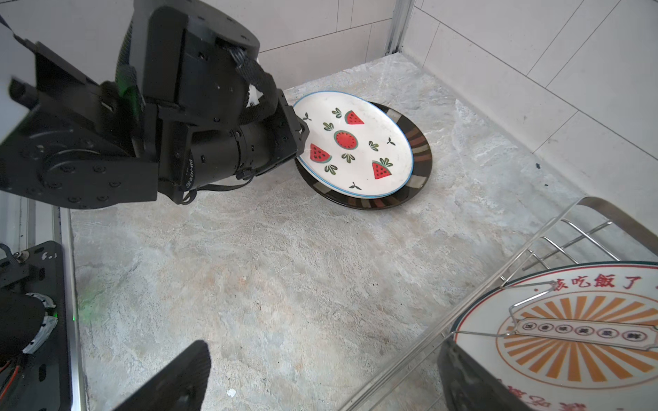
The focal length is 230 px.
| camera range to the spot at [50, 350] (millimeters) | 225 |
| camera range to the spot at [528, 341] (millimeters) | 208 |
| depth at the spot at [585, 36] (millimeters) | 378 |
| nearest pick (the spot at [432, 314], the spot at [519, 193]) | spot at [432, 314] |
| estimated depth of the spot at [549, 47] (millimeters) | 413 |
| lens-to-spot at [596, 79] distance (millimeters) | 382 |
